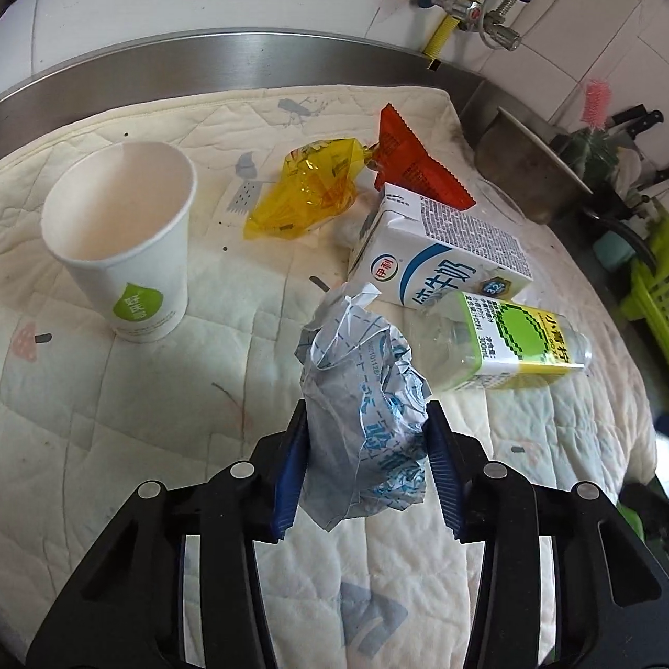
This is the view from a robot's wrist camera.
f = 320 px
Okay, the blue-and-white wrapper at (x=365, y=396) versus the paper cup: which one's closer to the camera? The blue-and-white wrapper sits closer.
From this photo, how wide is the blue-and-white wrapper at (x=365, y=396)? Close to 1.5in.
I need the actual distance from the blue-and-white wrapper at (x=365, y=396) to the yellow wrapper at (x=315, y=188), not the on-screen one. My estimate is 5.6in.
